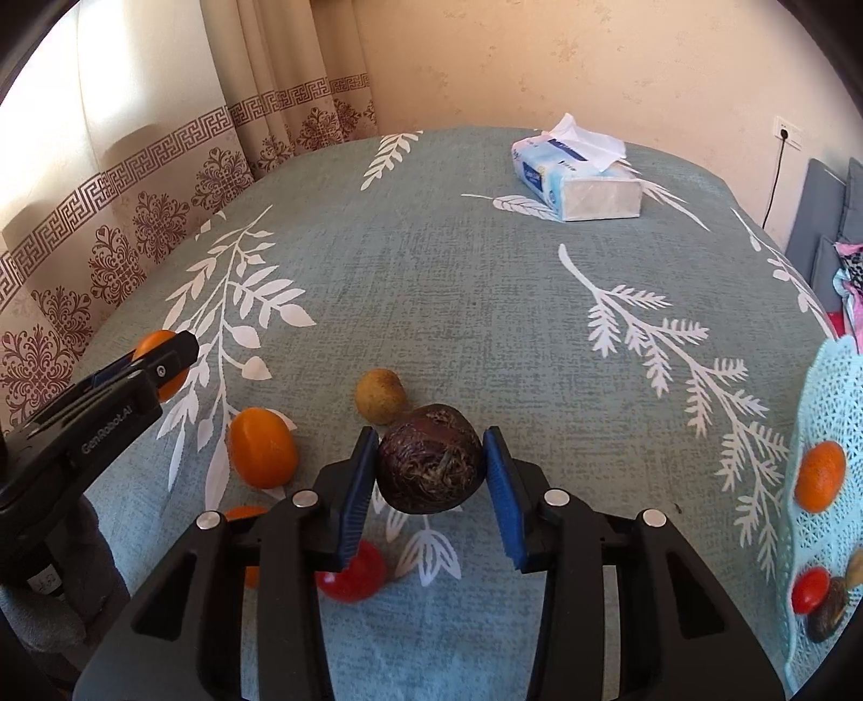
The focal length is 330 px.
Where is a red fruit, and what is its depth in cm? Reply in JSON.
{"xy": [364, 575], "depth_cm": 10.2}
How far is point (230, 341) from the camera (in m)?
0.225
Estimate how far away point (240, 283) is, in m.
0.272
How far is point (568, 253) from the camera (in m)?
0.230
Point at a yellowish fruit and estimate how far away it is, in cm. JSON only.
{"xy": [382, 400], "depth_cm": 15.3}
